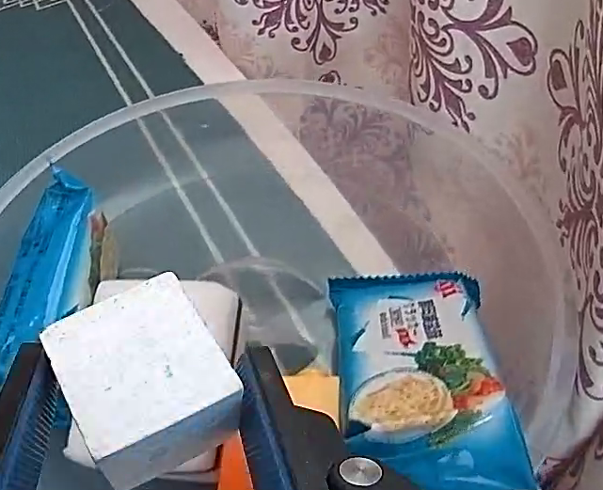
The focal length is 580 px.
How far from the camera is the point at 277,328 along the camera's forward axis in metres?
0.213

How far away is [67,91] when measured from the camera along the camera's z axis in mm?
333

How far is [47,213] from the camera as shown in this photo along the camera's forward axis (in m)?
0.190

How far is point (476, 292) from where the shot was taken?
0.192 m

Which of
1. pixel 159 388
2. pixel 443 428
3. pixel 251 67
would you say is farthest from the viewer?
pixel 251 67

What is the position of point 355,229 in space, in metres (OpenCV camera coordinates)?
(0.023, -0.006, 0.250)

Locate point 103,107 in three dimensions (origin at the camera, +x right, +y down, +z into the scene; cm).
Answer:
(-11.4, -8.1, 31.8)

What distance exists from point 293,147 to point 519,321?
0.138 metres

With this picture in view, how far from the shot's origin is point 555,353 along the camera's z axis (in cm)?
16.8

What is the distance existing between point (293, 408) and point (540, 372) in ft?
0.343

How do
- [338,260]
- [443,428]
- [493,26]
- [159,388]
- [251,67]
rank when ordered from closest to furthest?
[159,388] < [443,428] < [493,26] < [338,260] < [251,67]

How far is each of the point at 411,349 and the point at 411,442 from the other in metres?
0.035

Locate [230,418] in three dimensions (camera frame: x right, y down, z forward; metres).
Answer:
(-0.013, 0.034, 0.111)

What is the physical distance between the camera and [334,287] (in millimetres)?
213

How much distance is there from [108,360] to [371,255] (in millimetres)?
152

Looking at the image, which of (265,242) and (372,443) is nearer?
(372,443)

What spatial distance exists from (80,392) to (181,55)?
11.87 inches

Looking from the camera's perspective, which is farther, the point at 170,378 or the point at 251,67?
the point at 251,67

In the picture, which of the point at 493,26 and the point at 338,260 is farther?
the point at 338,260

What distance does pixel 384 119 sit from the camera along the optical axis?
0.839ft

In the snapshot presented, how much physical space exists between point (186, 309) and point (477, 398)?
0.258 ft

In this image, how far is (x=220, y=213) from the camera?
25.5cm

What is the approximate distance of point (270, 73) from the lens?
343 mm
